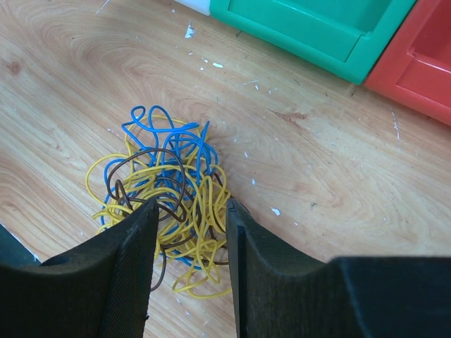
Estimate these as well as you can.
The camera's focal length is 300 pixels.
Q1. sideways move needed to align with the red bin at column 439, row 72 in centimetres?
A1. right: 13.7 cm

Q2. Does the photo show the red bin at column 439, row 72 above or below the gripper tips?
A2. above

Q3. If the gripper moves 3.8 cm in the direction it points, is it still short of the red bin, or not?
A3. yes

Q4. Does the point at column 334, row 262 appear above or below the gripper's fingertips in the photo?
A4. below

